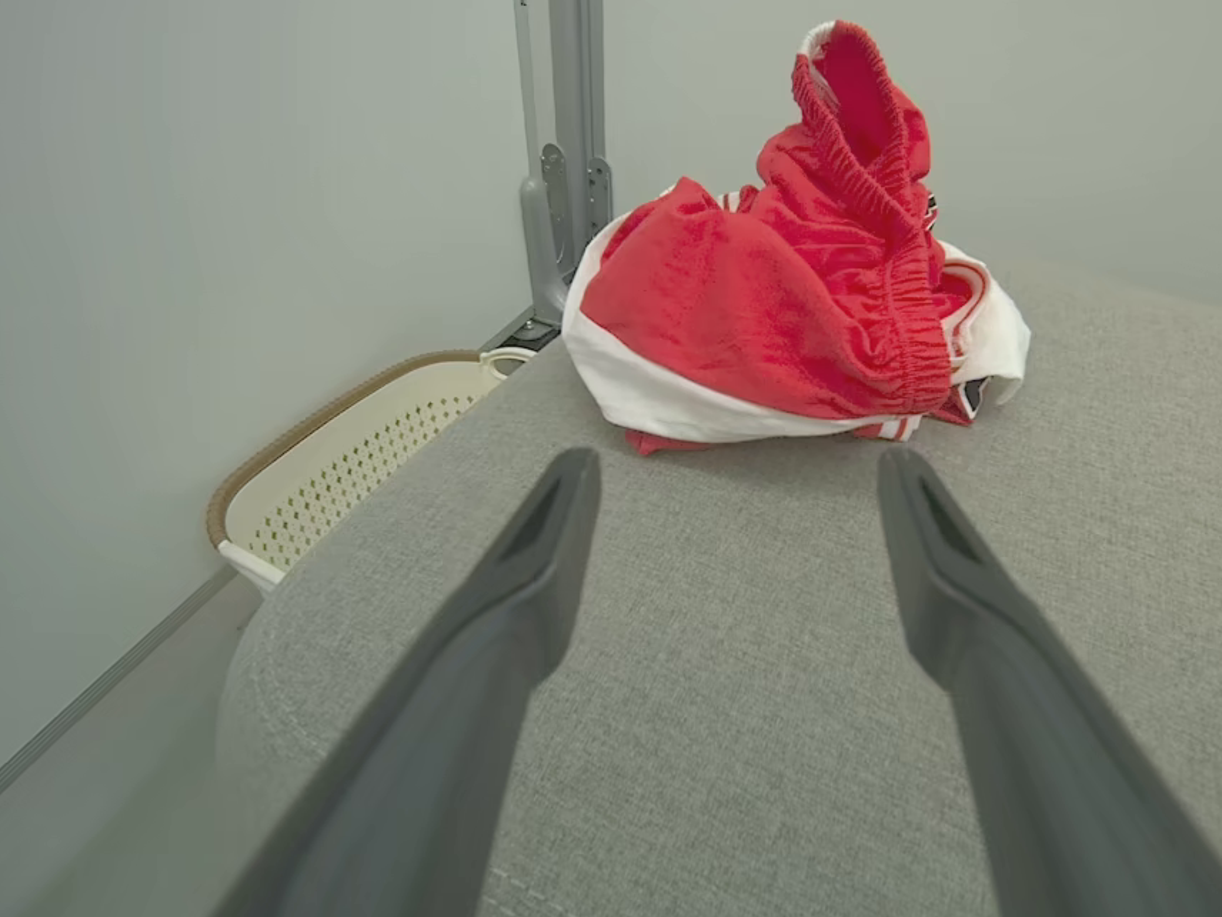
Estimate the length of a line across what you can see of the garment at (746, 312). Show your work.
Real size ≈ 18.3 cm
Endpoints: (598, 401), (933, 201)
Size in pixels = sqrt((933 - 598)^2 + (401 - 201)^2) = 390 px
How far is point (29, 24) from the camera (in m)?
0.34
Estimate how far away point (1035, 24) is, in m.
0.67
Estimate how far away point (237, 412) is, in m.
0.54
